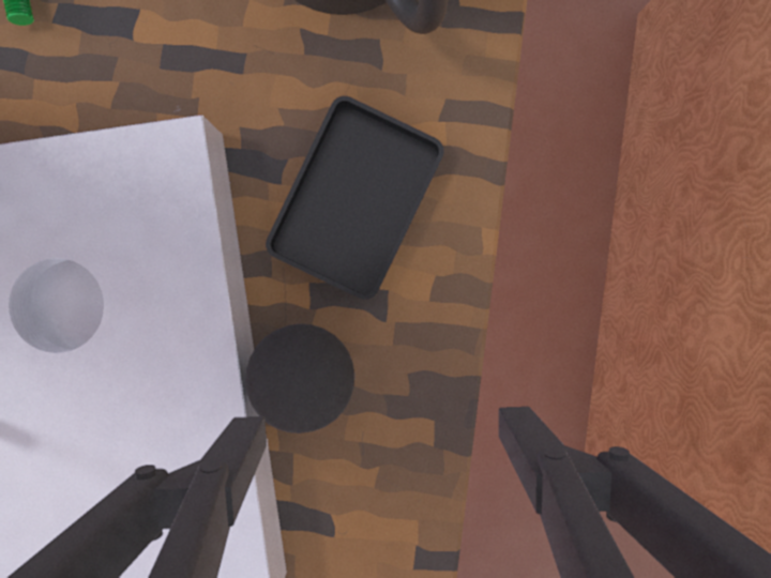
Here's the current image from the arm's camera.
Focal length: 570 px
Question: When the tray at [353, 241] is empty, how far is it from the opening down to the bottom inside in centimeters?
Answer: 0.8cm

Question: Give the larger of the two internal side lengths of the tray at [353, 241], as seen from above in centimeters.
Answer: 7.0cm

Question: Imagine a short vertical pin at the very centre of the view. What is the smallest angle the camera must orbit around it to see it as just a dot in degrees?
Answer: 0 deg

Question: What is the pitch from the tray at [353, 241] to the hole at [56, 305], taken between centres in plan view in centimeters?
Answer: 12.2cm

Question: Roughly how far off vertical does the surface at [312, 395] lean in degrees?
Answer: 68 deg

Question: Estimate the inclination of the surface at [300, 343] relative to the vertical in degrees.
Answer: 43 deg

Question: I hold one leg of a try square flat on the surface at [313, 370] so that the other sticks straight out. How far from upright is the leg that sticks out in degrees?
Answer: 25 deg

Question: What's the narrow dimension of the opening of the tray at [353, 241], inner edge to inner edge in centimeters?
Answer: 4.7cm

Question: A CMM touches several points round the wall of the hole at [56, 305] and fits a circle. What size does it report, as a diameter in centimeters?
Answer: 3.7cm

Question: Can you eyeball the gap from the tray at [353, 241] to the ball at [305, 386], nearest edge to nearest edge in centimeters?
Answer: 1.8cm

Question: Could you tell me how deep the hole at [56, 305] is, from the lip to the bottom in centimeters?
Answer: 1.3cm

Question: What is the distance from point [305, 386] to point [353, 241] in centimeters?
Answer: 7.0cm

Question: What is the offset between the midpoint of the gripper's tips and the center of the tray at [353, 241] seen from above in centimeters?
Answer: 8.0cm

